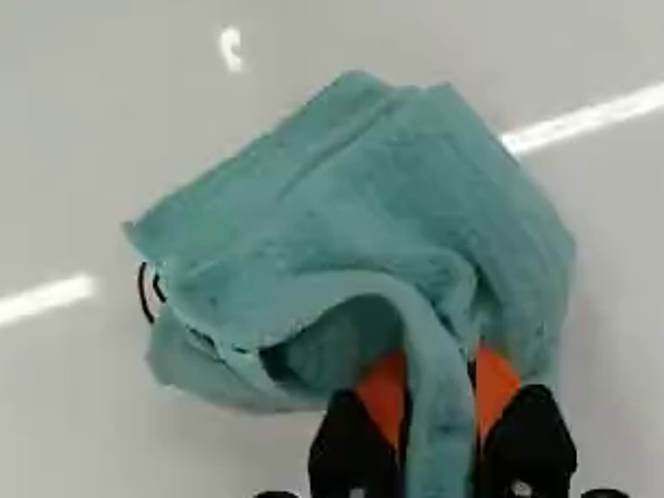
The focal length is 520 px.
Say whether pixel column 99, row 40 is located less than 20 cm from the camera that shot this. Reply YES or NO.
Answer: NO
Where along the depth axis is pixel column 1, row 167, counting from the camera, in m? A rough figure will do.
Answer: 0.29 m
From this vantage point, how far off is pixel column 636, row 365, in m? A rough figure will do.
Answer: 0.20 m
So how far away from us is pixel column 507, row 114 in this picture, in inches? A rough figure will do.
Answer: 10 in
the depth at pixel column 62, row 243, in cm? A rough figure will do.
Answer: 27 cm
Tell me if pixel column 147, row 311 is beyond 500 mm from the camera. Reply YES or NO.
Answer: NO
